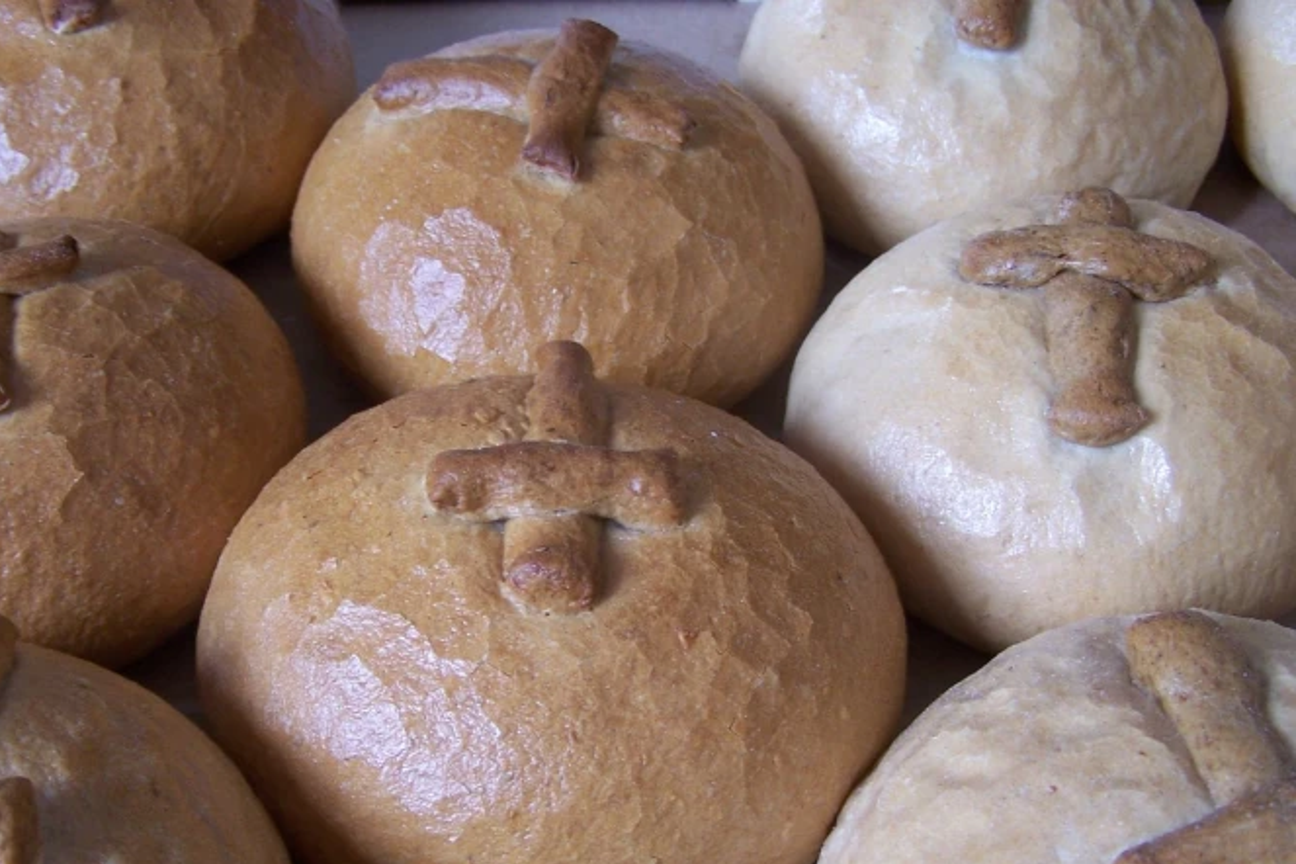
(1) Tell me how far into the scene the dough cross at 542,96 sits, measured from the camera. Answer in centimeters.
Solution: 60.3
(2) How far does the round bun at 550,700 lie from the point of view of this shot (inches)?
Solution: 19.1
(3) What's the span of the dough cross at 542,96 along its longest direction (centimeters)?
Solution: 9.9
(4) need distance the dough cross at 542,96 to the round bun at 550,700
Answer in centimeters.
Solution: 21.4
